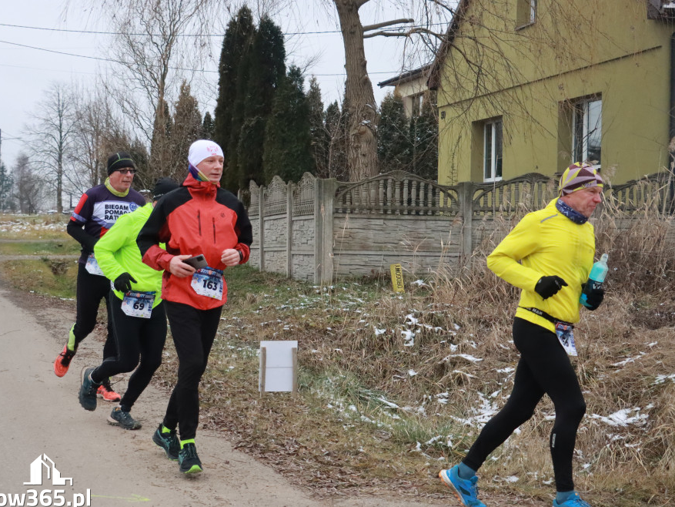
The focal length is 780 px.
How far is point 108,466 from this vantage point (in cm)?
524

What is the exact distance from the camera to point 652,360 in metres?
7.68

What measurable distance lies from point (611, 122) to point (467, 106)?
4.29m

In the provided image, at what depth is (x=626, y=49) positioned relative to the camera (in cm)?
1658

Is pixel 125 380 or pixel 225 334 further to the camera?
pixel 225 334

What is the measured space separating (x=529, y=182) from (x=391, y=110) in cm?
1803

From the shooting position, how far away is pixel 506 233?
37.2 ft

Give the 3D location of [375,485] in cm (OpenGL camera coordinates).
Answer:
(26, -156, -528)

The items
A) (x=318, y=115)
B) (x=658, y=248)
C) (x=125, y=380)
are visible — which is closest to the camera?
(x=125, y=380)

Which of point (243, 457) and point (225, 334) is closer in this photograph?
point (243, 457)

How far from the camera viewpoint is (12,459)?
207 inches

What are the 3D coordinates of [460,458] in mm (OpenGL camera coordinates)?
(995, -1652, -6364)

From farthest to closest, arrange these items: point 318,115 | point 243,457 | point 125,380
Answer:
1. point 318,115
2. point 125,380
3. point 243,457

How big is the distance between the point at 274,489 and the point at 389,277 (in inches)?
320

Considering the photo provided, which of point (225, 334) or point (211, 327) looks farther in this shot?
point (225, 334)

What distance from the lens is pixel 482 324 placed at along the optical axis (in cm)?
959

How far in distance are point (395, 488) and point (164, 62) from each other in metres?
21.8

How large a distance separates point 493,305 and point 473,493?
549 centimetres

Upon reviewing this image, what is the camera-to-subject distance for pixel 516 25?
1376cm

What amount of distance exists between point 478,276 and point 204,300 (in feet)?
20.4

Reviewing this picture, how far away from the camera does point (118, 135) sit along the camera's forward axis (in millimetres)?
27467

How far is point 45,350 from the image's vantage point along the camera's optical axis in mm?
9354

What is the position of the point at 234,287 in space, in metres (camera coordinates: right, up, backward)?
(-2.02, -0.66, -15.31)
